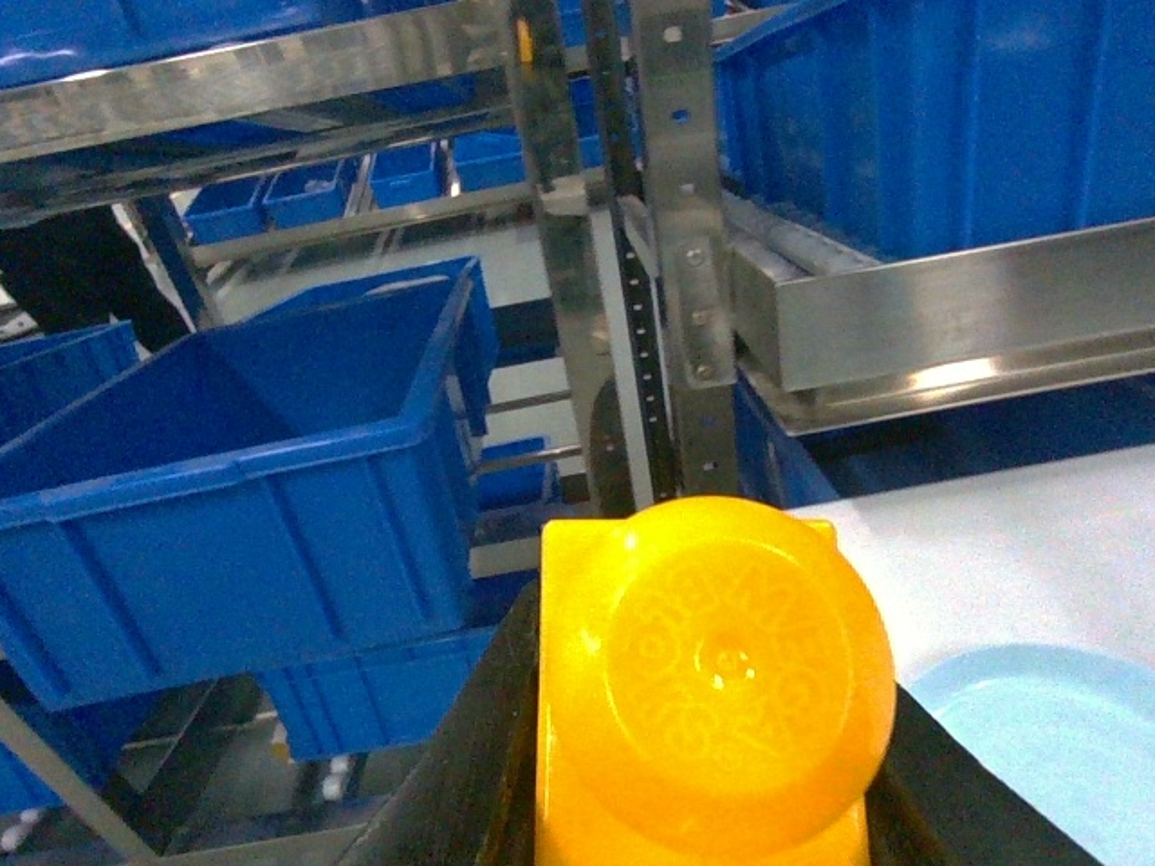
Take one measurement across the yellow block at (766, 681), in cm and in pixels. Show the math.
Physical span ≈ 3.2 cm
Opposite edges: (540, 681), (894, 681)
Span in the image = 894 - 540 = 354 px
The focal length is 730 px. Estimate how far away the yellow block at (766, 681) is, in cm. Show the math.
Distance = focal length * physical span / span in the image = 730 * 3.2 / 354 = 6.6 cm
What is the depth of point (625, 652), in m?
0.063
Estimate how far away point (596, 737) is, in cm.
6.1
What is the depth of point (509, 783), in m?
0.067
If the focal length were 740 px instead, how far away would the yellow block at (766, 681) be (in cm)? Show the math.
Distance = focal length * physical span / span in the image = 740 * 3.2 / 354 = 6.7 cm
